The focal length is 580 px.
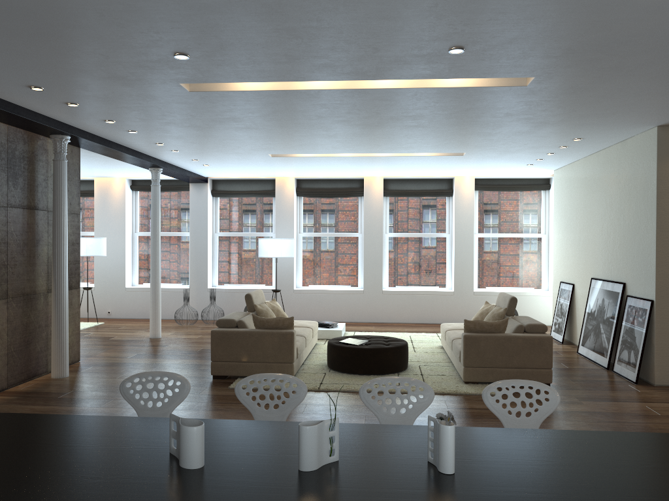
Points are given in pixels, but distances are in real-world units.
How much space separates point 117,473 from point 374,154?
24.2 feet

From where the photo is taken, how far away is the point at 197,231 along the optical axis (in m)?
12.2

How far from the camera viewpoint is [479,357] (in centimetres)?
661

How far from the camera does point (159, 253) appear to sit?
9.87 m

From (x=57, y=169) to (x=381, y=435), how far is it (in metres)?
5.78

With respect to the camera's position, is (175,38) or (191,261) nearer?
(175,38)

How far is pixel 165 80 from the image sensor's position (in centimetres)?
491

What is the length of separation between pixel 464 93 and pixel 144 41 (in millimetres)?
2815

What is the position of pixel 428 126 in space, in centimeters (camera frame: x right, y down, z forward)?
(110, -145, 674)

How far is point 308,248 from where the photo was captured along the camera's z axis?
40.6 ft

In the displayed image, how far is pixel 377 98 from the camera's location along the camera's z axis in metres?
5.49

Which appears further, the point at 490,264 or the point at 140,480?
the point at 490,264

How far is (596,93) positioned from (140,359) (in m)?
6.51

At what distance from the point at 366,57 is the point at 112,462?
10.5ft

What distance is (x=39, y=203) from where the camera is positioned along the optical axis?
692 cm

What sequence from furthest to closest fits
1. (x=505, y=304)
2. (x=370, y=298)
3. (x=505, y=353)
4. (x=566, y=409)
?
(x=370, y=298) → (x=505, y=304) → (x=505, y=353) → (x=566, y=409)

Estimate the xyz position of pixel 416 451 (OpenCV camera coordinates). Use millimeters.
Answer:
(349, 856, 2468)

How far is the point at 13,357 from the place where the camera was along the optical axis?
6.45 metres

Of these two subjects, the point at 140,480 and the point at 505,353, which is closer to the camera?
the point at 140,480

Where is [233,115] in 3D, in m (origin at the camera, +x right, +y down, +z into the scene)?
(-1.09, -1.46, 6.25)

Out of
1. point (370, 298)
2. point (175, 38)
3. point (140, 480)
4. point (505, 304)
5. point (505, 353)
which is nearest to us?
point (140, 480)

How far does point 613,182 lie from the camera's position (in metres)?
7.89

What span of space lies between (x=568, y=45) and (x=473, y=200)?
7845mm
